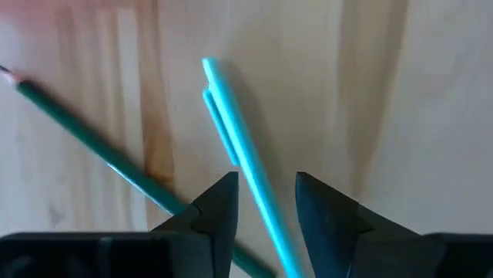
**Question:** in gripper frame, up/down to the teal pen @ [246, 167] in centimeters?
**Answer:** 0.3 up

**Question:** left or right for the teal pen @ [246, 167]
**Answer:** left

